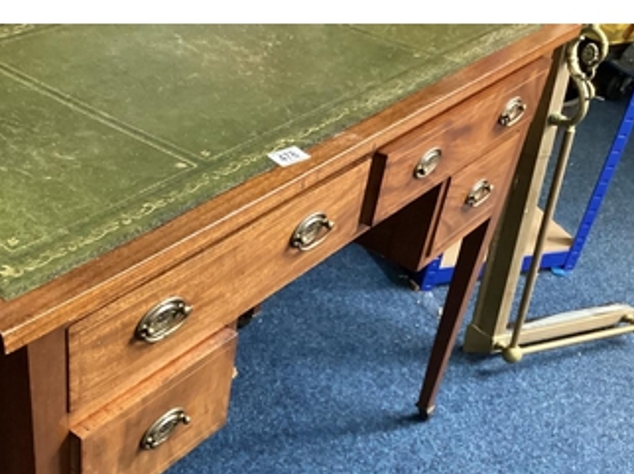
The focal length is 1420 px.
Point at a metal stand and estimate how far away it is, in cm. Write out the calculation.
Pixel: (512, 242)
Opposite edges: (516, 360), (603, 34)
Span in the image = sqrt((603 - 516)^2 + (360 - 34)^2) = 337 px
True span ≈ 72.0 cm
Distance from the camera = focal length * true span / span in the image = 1420 * 72.0 / 337 = 303.4 cm
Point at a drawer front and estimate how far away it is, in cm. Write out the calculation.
Pixel: (205, 290)
Opposite edges: (71, 380), (367, 172)
Span in the image = sqrt((367 - 71)^2 + (380 - 172)^2) = 362 px
True span ≈ 46.8 cm
Distance from the camera = focal length * true span / span in the image = 1420 * 46.8 / 362 = 183.6 cm
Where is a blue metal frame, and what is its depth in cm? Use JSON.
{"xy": [599, 191], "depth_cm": 318.3}
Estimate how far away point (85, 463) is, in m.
1.788
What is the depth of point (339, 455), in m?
2.737
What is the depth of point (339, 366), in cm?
296.4
